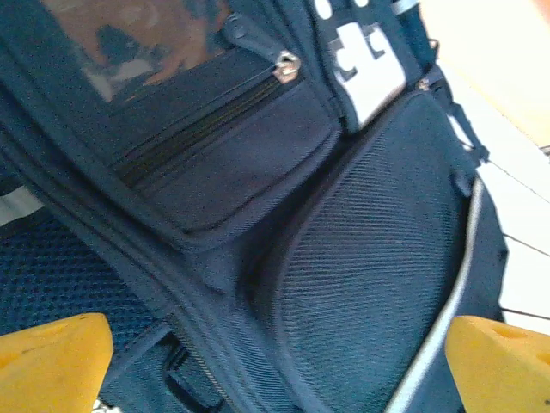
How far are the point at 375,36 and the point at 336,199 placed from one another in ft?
0.481

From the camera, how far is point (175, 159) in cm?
13.6

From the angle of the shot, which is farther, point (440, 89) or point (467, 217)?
point (440, 89)

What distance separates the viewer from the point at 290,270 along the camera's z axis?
14.6 cm

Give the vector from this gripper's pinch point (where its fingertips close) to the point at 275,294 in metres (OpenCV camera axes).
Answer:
(-0.001, 0.001, 0.046)

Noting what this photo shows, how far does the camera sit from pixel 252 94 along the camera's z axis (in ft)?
0.536

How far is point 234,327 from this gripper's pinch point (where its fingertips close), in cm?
5.0

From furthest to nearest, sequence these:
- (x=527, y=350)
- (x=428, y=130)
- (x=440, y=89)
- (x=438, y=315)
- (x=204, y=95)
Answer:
(x=440, y=89), (x=428, y=130), (x=438, y=315), (x=204, y=95), (x=527, y=350)

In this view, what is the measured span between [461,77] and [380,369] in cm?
44.9

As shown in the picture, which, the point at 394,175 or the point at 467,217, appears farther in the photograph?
the point at 467,217

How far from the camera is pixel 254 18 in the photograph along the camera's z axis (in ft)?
0.563

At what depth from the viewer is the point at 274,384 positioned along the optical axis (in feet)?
0.492

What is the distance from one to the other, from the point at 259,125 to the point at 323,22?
0.291 feet

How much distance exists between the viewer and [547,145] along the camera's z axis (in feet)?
2.081

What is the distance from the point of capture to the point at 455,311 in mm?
200

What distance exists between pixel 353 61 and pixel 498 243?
19.5 cm

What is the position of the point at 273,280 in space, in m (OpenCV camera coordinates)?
(0.000, 0.030, 0.142)

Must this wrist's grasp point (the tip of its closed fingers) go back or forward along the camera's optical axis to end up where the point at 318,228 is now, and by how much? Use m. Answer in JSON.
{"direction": "forward", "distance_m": 0.066}

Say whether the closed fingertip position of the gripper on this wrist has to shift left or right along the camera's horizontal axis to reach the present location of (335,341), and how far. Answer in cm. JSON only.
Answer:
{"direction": "right", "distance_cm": 2.7}

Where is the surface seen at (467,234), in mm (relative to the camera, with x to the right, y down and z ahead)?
(138, 18, 240)

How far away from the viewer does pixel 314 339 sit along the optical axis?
0.480 feet

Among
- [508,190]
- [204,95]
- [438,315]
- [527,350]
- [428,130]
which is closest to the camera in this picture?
[527,350]

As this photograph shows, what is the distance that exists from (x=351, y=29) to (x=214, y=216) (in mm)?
167

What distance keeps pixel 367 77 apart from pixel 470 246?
134 mm

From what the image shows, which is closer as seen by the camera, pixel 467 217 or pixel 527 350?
pixel 527 350

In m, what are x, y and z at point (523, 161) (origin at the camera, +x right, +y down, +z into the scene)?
(0.409, -0.077, 0.550)

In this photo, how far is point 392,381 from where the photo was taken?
169mm
